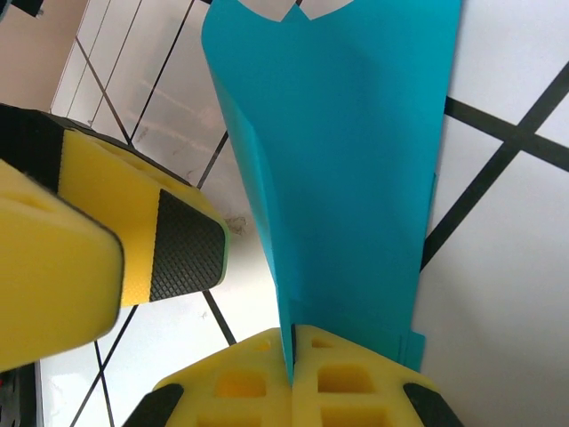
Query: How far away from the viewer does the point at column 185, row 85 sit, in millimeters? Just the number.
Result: 190
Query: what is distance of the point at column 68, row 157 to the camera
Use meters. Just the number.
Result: 0.100
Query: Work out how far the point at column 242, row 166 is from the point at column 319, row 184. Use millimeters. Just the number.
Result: 44
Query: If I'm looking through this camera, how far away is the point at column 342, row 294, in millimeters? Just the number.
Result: 93
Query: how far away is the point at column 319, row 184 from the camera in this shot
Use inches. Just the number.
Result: 4.1
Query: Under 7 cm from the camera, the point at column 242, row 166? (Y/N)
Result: N
